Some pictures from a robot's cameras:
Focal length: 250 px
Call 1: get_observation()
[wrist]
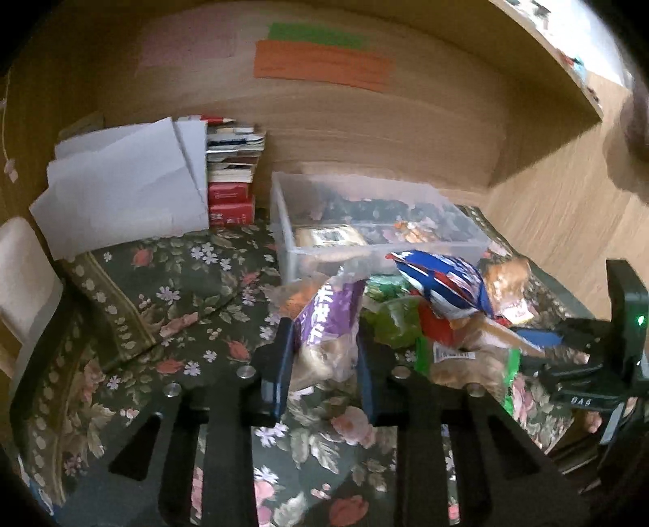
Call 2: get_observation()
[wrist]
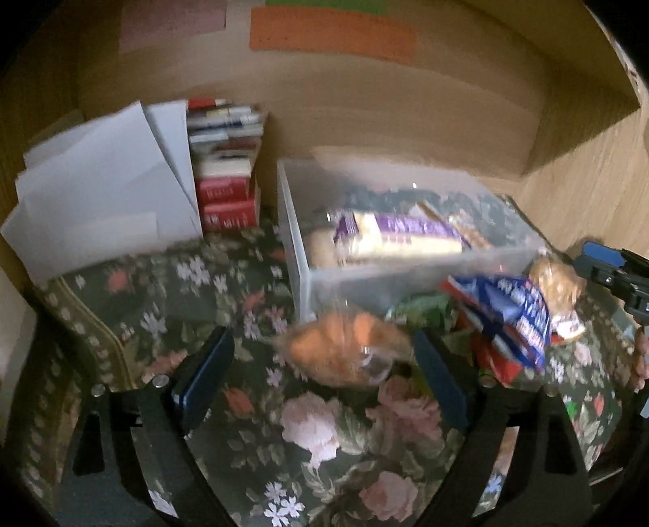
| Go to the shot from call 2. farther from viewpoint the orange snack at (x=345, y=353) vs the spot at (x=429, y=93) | The spot at (x=429, y=93) |
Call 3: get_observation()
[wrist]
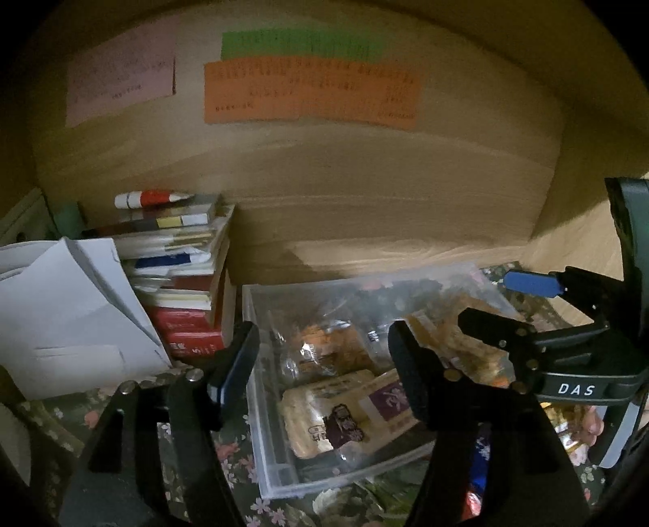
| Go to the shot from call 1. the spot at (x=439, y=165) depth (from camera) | 42.8 centimeters |
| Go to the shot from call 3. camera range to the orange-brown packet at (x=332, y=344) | 19.7 centimeters |
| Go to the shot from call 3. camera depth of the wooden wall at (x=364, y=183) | 25.1 centimeters |
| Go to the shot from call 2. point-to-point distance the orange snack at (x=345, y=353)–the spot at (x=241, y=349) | 8.6 centimeters |
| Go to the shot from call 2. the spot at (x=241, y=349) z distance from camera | 16.9 centimeters |
